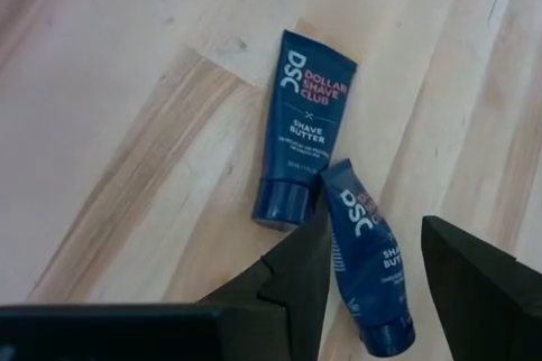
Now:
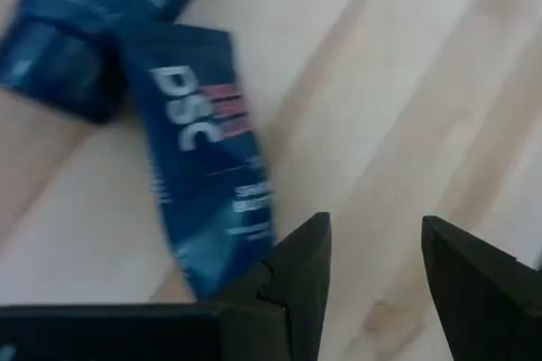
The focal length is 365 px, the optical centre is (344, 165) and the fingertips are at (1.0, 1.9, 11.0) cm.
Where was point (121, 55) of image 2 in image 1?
[326, 191]
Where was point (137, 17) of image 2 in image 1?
[321, 167]
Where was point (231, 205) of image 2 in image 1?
[382, 264]
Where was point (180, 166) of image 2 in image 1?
[352, 246]
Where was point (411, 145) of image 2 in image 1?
[460, 202]
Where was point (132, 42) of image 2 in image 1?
[327, 182]
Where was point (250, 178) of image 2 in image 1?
[390, 246]
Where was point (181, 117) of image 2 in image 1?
[355, 217]
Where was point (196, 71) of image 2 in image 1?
[352, 189]
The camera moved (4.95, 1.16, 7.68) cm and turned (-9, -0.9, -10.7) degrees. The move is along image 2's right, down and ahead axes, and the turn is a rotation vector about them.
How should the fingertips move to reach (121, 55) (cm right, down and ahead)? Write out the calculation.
Same point in image 1: (326, 191)
Lens distortion: small
Corrected for the turn = (326, 191) rotated by (9, 0.9, 10.7) degrees = (333, 131)
Parallax in x = 333 - 121 = 212 px
Pixels from centre = 333 - 344 = -11 px
Depth = (focal length * move right - pixels from centre * move ahead) / parallax = (365 * 4.95 - (-11) * 7.68) / 212 = (1806.75 - (-84.48)) / 212 = 1891.23 / 212 = 8.9 cm
Right of the camera = (x - centre x) * depth / focal length = (121 - 344) * 8.9 / 365 = -5.4 cm
Down from the camera = (y - centre y) * depth / focal length = (55 - 165) * 8.9 / 365 = -2.7 cm
Offset = (right, down, depth) - fingertips = (-5.4, -2.7, 8.9) - (1.0, 1.9, 11.0) = (-6.4, -4.6, -2.1) cm
Between the fingers? no
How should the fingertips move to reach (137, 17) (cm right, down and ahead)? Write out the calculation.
Same point in image 1: (321, 167)
Lens distortion: small
Corrected for the turn = (321, 167) rotated by (9, 0.9, 10.7) degrees = (332, 106)
Parallax in x = 332 - 137 = 195 px
Pixels from centre = 332 - 344 = -12 px
Depth = (focal length * move right - pixels from centre * move ahead) / parallax = (365 * 4.95 - (-12) * 7.68) / 195 = (1806.75 - (-92.16)) / 195 = 1898.91 / 195 = 9.7 cm
Right of the camera = (x - centre x) * depth / focal length = (137 - 344) * 9.7 / 365 = -5.5 cm
Down from the camera = (y - centre y) * depth / focal length = (17 - 165) * 9.7 / 365 = -3.9 cm
Offset = (right, down, depth) - fingertips = (-5.5, -3.9, 9.7) - (1.0, 1.9, 11.0) = (-6.5, -5.8, -1.3) cm
Between the fingers? no
